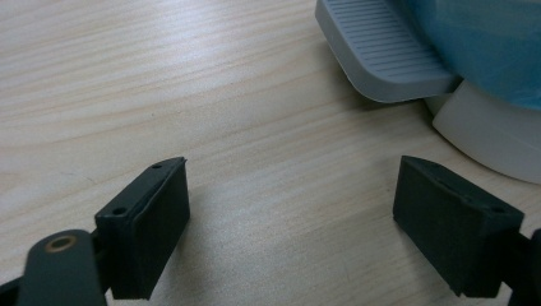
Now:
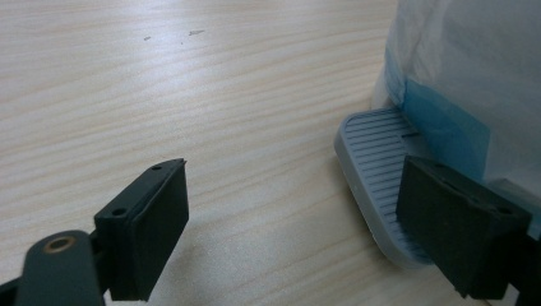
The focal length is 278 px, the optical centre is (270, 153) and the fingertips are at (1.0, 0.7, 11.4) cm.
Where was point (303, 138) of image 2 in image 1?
[289, 29]
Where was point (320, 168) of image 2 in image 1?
[306, 52]
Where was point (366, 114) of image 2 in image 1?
out of view
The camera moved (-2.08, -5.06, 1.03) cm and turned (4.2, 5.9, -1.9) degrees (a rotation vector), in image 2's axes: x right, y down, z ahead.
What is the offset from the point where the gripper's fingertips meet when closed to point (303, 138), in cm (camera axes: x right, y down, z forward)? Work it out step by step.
Match in image 1: (289, 29)
Lens distortion: small
Corrected for the turn = (289, 29) rotated by (-4.2, -5.9, 1.9) degrees = (264, 53)
Shift in y = 53 - 138 = -85 px
Pixels from centre = 53 - 153 = -100 px
Depth = (focal length * move down - pixels from centre * move ahead) / shift = (278 * (-5.06) - (-100) * 1.03) / (-85) = (-1406.68 - (-103)) / (-85) = -1303.68 / (-85) = 15.3 cm
Right of the camera = (x - centre x) * depth / focal length = (303 - 270) * 15.3 / 278 = 1.8 cm
Down from the camera = (y - centre y) * depth / focal length = (138 - 153) * 15.3 / 278 = -0.8 cm
From the fingertips = (right, down, depth) - fingertips = (1.8, -0.8, 15.3) - (1.0, 0.7, 11.4) = (0.8, -1.5, 3.9) cm
Would the fingertips close on that exact spot? no
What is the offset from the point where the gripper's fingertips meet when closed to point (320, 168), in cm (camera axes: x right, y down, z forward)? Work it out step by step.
Match in image 1: (306, 52)
Lens distortion: small
Corrected for the turn = (306, 52) rotated by (-4.2, -5.9, 1.9) degrees = (280, 76)
Shift in y = 76 - 168 = -92 px
Pixels from centre = 76 - 153 = -77 px
Depth = (focal length * move down - pixels from centre * move ahead) / shift = (278 * (-5.06) - (-77) * 1.03) / (-92) = (-1406.68 - (-79.31)) / (-92) = -1327.37 / (-92) = 14.4 cm
Right of the camera = (x - centre x) * depth / focal length = (320 - 270) * 14.4 / 278 = 2.6 cm
Down from the camera = (y - centre y) * depth / focal length = (168 - 153) * 14.4 / 278 = 0.8 cm
From the fingertips = (right, down, depth) - fingertips = (2.6, 0.8, 14.4) - (1.0, 0.7, 11.4) = (1.6, 0.1, 3.0) cm
Would the fingertips close on that exact spot? no
